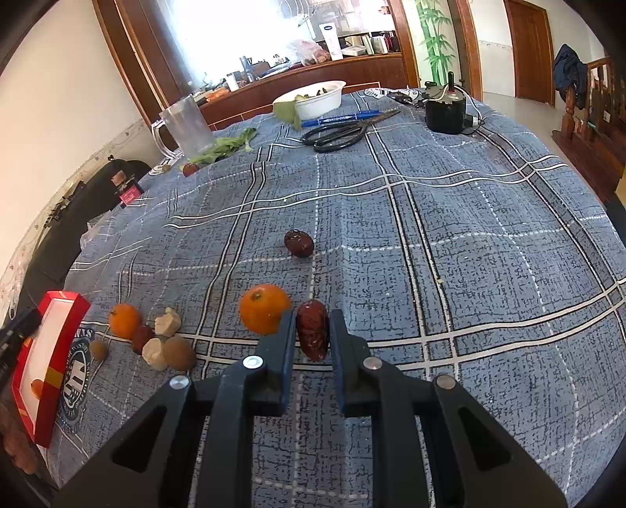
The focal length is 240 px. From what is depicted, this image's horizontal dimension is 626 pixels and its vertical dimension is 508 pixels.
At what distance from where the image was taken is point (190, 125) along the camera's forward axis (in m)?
0.386

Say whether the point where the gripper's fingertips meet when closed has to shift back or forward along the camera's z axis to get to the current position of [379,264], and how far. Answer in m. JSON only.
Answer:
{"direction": "forward", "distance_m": 0.025}

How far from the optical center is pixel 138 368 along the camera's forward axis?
0.489ft

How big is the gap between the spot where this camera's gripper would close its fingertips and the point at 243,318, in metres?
0.041

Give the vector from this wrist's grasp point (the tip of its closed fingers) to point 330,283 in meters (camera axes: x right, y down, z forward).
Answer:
(0.012, -0.020, 0.027)

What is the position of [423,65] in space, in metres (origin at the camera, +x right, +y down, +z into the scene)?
(0.421, -0.716, 0.601)

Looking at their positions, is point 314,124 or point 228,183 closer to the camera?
point 228,183

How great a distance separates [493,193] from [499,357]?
145mm

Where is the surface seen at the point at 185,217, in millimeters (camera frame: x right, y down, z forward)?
(-162, -53, 280)

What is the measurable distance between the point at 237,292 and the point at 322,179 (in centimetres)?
14.3

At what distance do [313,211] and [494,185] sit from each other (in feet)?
0.574

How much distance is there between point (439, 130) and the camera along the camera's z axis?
249 millimetres

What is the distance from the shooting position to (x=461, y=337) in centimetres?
10.5

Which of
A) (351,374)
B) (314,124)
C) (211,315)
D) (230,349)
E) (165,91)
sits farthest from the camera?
(165,91)

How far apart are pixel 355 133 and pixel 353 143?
32 mm

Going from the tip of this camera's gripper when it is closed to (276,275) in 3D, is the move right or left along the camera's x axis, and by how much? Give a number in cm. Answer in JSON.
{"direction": "left", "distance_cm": 2.6}

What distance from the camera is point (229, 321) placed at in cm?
15.9

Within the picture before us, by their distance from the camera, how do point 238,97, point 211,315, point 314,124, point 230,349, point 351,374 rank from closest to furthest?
point 351,374, point 230,349, point 211,315, point 314,124, point 238,97

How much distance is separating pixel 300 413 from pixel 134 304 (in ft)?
0.686

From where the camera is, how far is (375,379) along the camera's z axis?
6.7 centimetres

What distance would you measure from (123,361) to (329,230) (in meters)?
0.225

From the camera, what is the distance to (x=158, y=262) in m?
0.233

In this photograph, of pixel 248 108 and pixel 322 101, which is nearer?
pixel 322 101

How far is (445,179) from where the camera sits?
0.621ft

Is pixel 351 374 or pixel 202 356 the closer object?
pixel 351 374

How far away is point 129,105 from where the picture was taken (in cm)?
105.9

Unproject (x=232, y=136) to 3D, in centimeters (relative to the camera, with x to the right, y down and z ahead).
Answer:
(-17.4, -27.4, 47.2)
